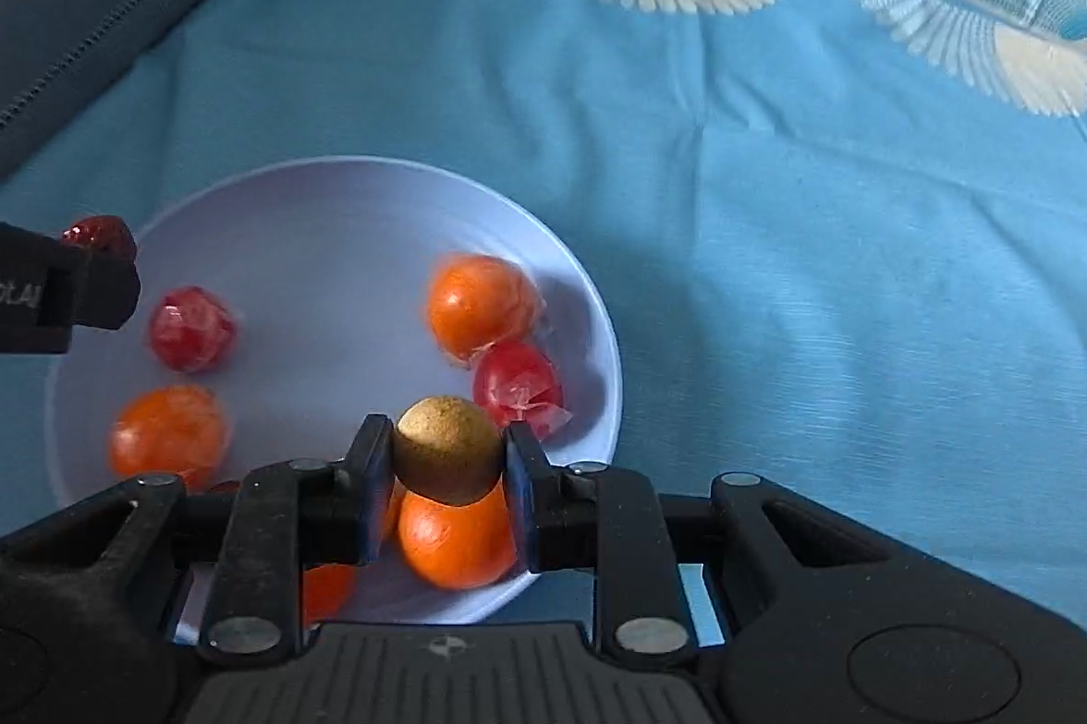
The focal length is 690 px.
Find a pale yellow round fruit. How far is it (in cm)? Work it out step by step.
Position in the image: (448, 444)
Opposite edges: (447, 396), (447, 503)
Size in pixels = 503 - 396 = 107 px
Real size ≈ 2.1 cm
Distance = focal length · real size / size in pixels = 690 · 2.1 / 107 = 13.5 cm
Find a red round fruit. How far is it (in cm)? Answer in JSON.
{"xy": [191, 327], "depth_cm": 23.1}
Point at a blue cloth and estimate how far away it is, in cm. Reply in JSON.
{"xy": [906, 294], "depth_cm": 26.5}
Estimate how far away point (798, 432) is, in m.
0.228
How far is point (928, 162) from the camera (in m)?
0.320
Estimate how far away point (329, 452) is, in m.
0.225
